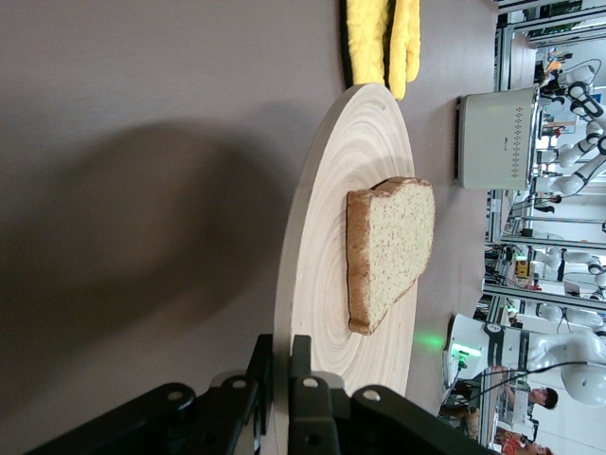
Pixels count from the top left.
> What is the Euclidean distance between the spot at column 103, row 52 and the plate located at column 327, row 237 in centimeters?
roughly 16.1 cm
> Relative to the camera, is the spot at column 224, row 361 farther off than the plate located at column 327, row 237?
yep
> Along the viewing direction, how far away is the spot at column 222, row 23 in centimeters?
roughly 27.1 cm
